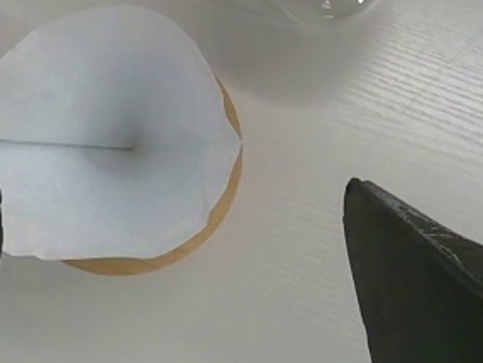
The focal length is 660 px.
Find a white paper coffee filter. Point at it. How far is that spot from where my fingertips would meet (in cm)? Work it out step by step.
Where the fingertips would meet: at (172, 196), depth ≈ 14.9 cm
White paper coffee filter: at (158, 146), depth ≈ 24.2 cm
Forward = object depth − fingertip depth = 24.2 − 14.9 = 9.3 cm
Right of the fingertips ≈ -0.6 cm
Down from the fingertips ≈ -0.7 cm
Total distance = √(forward² + right² + down²) = √(9.3² + (-0.6)² + (-0.7)²) = 9.3 cm
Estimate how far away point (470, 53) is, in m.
0.456
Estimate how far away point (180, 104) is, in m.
0.243
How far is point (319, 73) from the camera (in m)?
0.464
